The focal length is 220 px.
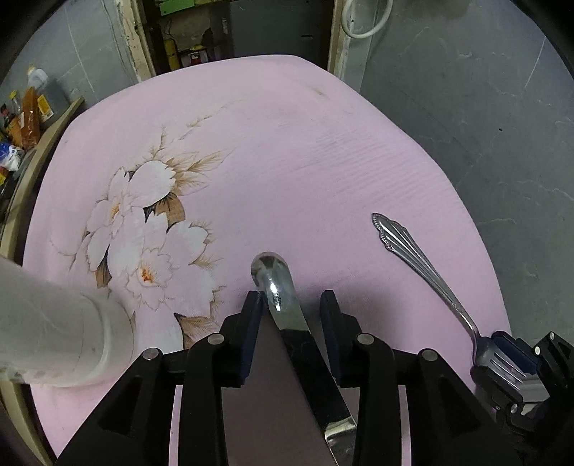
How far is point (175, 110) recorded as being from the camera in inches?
7.56

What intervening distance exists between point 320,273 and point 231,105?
7.62 inches

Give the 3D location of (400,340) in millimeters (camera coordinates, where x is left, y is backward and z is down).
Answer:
(-65, -107, 57)

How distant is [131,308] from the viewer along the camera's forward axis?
10.9 cm

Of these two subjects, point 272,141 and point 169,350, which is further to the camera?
point 272,141

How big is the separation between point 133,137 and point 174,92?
92 mm

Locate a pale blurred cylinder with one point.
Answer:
[61,341]

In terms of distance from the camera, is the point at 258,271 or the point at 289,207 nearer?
the point at 258,271

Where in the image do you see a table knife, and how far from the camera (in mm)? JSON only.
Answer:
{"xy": [283, 312], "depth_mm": 109}

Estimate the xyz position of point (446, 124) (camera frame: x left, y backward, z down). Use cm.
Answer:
(-48.5, -47.1, -35.9)

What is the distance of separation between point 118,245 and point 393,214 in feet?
0.650

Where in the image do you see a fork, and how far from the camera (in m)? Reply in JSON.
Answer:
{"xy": [430, 272], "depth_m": 0.122}

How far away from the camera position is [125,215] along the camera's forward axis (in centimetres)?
13.6

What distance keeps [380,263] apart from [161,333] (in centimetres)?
13.7

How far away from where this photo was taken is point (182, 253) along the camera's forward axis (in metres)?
0.127

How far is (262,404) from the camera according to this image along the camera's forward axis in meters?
0.092

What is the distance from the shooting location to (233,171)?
0.156 metres

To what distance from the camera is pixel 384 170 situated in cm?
15.6

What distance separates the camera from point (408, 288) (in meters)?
0.119

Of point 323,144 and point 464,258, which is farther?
point 323,144

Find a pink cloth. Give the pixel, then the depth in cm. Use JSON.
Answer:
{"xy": [287, 143], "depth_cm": 16.7}
